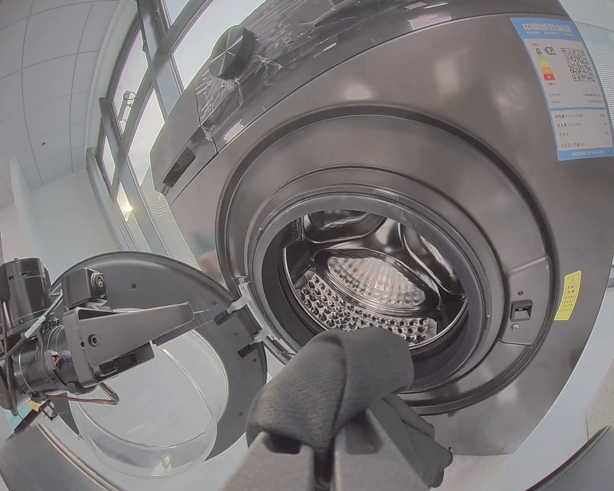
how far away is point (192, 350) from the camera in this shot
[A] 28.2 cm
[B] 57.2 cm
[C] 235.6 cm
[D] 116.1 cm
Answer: [A] 28.2 cm
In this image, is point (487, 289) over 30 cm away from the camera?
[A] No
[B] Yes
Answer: [A] No
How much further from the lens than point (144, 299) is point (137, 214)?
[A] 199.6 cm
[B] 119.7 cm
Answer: [A] 199.6 cm
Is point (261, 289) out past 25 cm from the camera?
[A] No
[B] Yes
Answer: [B] Yes
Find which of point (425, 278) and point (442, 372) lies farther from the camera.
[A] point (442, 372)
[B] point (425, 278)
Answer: [B] point (425, 278)
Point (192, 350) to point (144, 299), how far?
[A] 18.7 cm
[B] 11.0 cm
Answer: [B] 11.0 cm
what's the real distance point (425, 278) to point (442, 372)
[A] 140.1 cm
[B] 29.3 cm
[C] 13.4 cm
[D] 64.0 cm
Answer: [B] 29.3 cm
